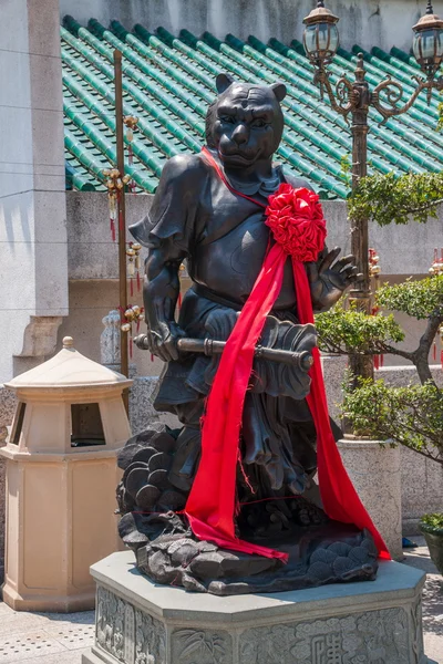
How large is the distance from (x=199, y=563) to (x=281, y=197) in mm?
1987

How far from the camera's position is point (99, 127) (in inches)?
436

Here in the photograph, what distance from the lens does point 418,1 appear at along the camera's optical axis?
14.8 m

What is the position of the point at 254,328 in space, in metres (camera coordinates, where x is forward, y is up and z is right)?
(5.20, 0.02, 0.17)

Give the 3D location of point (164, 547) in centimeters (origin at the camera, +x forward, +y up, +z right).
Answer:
(526, -114, -30)

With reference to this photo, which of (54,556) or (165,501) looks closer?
(165,501)

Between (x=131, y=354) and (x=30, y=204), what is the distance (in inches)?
68.3

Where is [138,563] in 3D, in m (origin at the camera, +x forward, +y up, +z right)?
(5.42, -1.26, -0.45)

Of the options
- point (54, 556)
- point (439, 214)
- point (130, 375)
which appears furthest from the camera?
point (439, 214)

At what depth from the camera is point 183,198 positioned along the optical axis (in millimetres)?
5430

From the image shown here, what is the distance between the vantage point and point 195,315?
5.57 meters

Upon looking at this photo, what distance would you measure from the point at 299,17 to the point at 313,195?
9.40m

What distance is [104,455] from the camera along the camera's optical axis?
7.48 metres

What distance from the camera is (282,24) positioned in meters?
14.2

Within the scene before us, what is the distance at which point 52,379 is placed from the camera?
754 cm

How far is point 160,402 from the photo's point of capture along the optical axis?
555 cm

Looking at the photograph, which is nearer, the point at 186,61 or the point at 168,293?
the point at 168,293

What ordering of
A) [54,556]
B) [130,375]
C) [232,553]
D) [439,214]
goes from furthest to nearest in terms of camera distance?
[439,214] > [130,375] > [54,556] > [232,553]

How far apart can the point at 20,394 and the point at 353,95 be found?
12.3ft

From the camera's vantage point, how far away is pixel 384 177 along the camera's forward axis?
7.23 metres

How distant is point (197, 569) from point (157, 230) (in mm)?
1814

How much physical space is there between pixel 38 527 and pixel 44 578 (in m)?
0.39
